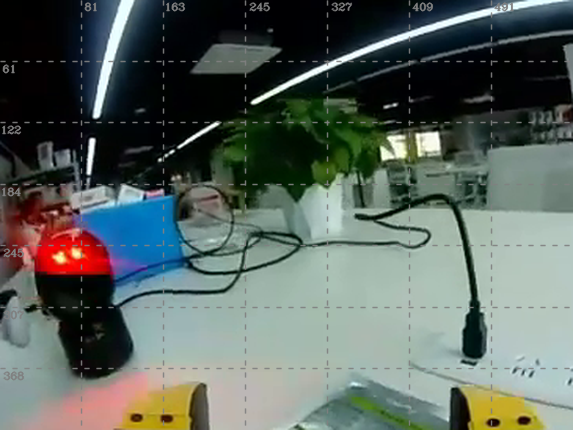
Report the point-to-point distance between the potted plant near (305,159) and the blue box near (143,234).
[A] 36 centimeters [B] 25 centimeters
A
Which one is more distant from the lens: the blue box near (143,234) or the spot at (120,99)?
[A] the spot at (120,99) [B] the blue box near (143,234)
A
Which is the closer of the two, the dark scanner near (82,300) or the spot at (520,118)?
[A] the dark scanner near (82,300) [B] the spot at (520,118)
A
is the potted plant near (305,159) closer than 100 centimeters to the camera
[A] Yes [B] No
A
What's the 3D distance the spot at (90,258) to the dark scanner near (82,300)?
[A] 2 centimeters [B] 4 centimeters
B
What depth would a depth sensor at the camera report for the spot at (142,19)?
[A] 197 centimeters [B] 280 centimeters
B
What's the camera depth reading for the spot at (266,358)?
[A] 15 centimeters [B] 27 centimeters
B
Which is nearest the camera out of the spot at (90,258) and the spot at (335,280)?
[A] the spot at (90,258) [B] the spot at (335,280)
A
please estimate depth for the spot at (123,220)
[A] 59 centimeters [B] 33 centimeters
A
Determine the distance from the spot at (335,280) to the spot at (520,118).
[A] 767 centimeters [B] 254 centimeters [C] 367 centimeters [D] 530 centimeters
D
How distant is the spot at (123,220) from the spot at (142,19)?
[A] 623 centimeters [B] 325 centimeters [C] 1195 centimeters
B
